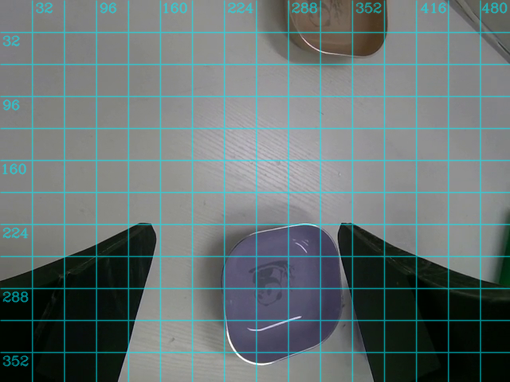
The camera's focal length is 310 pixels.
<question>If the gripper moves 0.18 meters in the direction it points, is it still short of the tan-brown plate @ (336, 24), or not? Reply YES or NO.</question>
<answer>YES.</answer>
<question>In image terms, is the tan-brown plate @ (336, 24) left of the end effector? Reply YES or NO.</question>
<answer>NO.</answer>
